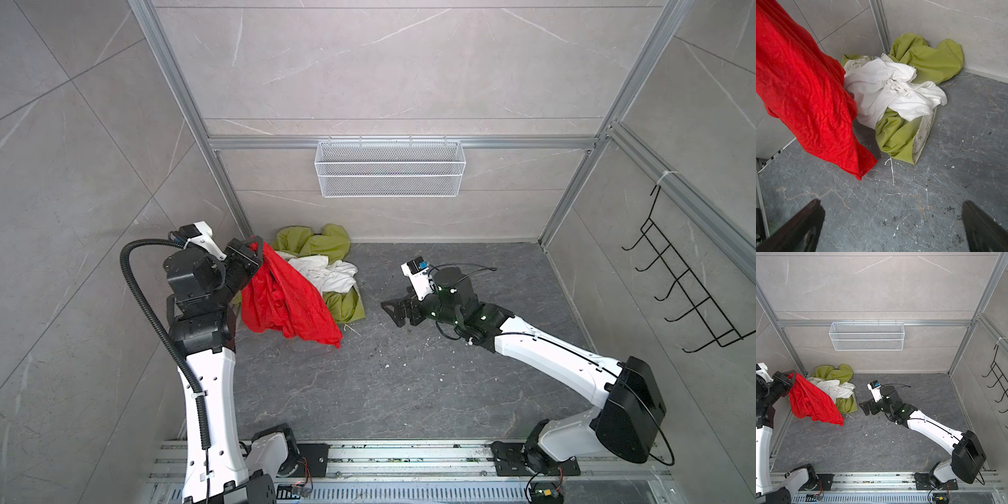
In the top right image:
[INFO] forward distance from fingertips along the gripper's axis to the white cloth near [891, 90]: 13.9in
